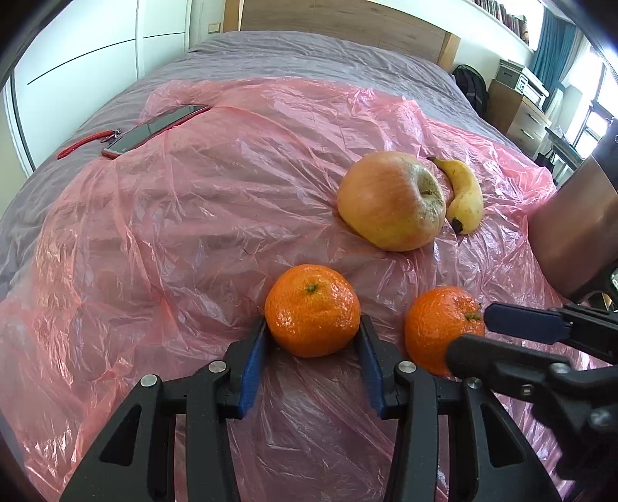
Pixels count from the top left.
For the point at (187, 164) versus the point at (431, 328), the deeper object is the point at (187, 164).
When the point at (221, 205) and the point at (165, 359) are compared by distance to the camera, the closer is the point at (165, 359).
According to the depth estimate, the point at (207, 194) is 13.8 cm from the camera.
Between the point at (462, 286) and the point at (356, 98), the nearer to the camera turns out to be the point at (462, 286).
